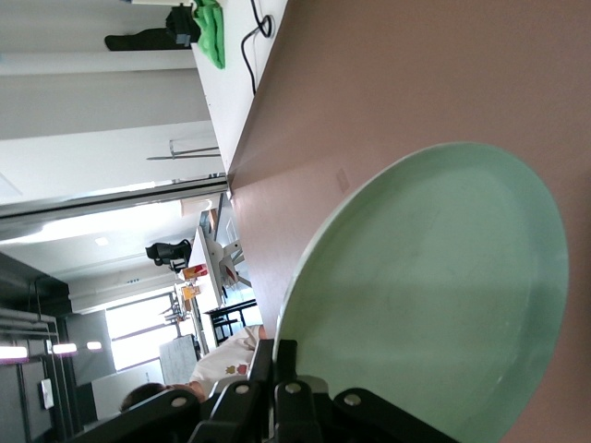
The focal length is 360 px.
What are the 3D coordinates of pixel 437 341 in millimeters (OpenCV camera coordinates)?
(78, 65, 200)

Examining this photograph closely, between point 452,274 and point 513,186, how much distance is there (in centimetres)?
5.4

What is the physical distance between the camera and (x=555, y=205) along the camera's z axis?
7.04 inches

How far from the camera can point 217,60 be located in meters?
0.899

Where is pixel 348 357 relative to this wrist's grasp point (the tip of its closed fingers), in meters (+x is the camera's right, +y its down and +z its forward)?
(0.036, 0.004, 0.016)

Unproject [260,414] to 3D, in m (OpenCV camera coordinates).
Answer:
(-0.012, 0.062, 0.117)

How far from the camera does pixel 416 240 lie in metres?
0.177

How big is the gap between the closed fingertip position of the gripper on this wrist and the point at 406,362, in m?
0.078

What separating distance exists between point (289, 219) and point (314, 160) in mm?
178

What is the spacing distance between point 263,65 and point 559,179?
548 millimetres

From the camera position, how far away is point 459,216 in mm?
178

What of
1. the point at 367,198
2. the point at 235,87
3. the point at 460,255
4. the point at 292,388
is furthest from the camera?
the point at 235,87

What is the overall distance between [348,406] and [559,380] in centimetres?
23.8

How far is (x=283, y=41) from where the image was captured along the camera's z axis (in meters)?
0.551

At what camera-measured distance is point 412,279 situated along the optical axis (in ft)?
0.608

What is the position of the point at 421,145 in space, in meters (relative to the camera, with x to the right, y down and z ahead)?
(0.115, -0.075, 0.332)

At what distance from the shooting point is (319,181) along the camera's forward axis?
540mm

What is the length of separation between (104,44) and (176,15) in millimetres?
1696

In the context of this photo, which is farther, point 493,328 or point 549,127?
point 549,127

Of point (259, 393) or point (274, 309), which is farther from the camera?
point (274, 309)

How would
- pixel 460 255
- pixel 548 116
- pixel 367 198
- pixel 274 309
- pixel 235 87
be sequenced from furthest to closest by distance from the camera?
pixel 274 309 → pixel 235 87 → pixel 548 116 → pixel 460 255 → pixel 367 198

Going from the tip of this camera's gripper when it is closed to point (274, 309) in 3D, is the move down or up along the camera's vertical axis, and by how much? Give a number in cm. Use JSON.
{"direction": "down", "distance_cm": 15.8}

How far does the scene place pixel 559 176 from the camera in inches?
8.97

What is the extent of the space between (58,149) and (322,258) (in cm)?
264.9

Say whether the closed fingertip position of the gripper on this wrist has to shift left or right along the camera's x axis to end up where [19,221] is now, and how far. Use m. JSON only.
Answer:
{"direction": "left", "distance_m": 0.754}

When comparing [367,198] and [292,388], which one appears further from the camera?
[367,198]

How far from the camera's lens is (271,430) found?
5.05 inches
